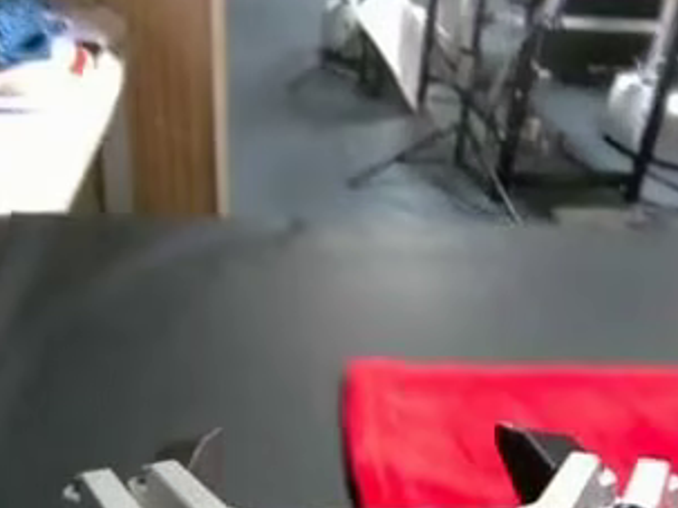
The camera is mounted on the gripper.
What's the range from the camera to pixel (x=332, y=72)?

Around 11.7 ft.

What's the range from the camera to pixel (x=312, y=21)?

Around 14.4 ft.

What's the range from the camera to pixel (x=645, y=59)?

Around 12.4 ft.

What's the range from the camera to pixel (x=110, y=296)?

Around 1.6 ft.

What's the range from the camera to pixel (x=670, y=177)?

Around 9.0 ft.

What's the range from the camera to pixel (x=406, y=104)?

Around 10.7 ft.

Estimate how far pixel (x=670, y=177) lies from pixel (x=645, y=59) in the physical scene.

Around 4.3 ft.

Are the camera and pixel (x=292, y=417) separated by more than 2 ft? (Y/N)

N.

